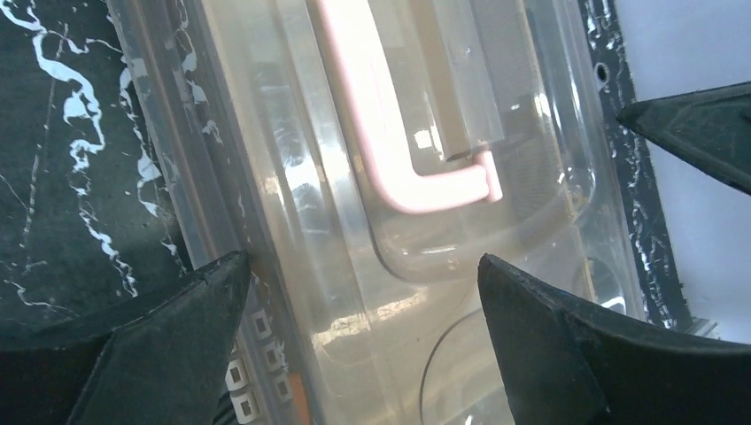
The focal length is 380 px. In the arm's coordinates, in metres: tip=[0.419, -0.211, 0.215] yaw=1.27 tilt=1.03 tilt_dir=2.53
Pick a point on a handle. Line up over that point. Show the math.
Handle: pixel (415, 194)
Where the gripper would land: (362, 261)
Gap right in the picture ≈ 0.014 m
Gap up in the picture ≈ 0.025 m
Picture right, in the arm's axes = (cos(yaw), sin(yaw)) = (cos(1.27), sin(1.27)) = (0.296, 0.955)
Picture up, in the arm's axes = (-sin(yaw), cos(yaw)) = (-0.955, 0.296)
Move = gap right * picture right + gap up * picture up = 0.014 * (0.296, 0.955) + 0.025 * (-0.955, 0.296) = (-0.020, 0.021) m
New position = tip + move = (0.419, -0.211) + (-0.020, 0.021) = (0.399, -0.190) m
Length of the move = sqrt((-0.020)^2 + 0.021^2) = 0.029 m
Lined up before the move (within 0.02 m)? 0.029 >= 0.02, so no
